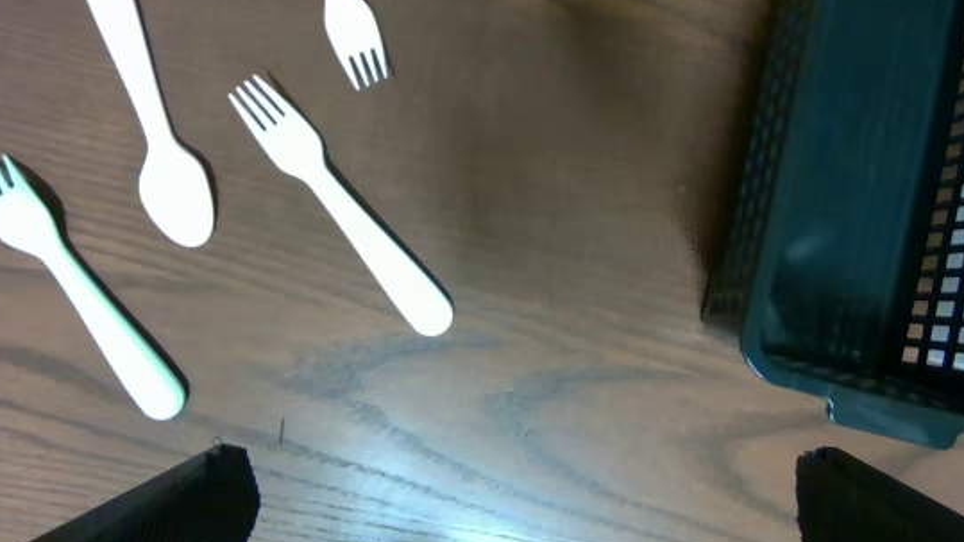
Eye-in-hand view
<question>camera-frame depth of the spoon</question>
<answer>The spoon sits 296mm from the camera.</answer>
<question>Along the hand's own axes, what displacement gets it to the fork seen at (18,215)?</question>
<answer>The fingertips will meet the fork seen at (18,215) after a gripper-frame move of 249mm to the left, 28mm down and 199mm forward.</answer>
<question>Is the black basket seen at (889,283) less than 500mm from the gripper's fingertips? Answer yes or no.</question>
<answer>yes</answer>
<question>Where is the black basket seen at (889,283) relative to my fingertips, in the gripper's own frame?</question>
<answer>Go 203mm to the right, 72mm down and 210mm forward.</answer>
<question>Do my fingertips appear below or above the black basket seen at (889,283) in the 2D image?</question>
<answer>The fingertips appear below the black basket seen at (889,283) in the 2D image.</answer>
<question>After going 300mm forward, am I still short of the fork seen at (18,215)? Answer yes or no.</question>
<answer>no</answer>
